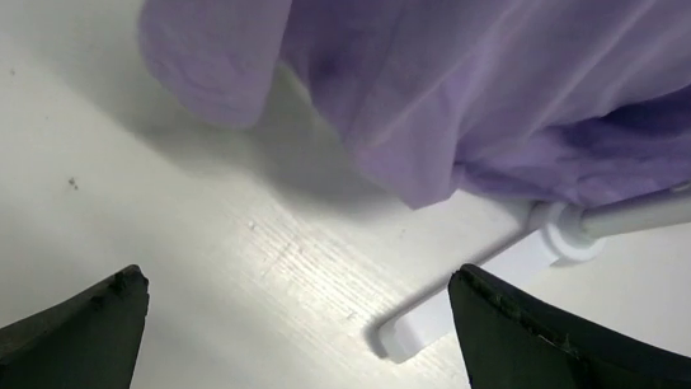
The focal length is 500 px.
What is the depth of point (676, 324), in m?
0.427
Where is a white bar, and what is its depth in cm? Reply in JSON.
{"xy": [673, 206], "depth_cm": 30.2}
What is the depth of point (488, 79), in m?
0.264
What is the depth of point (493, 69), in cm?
25.7
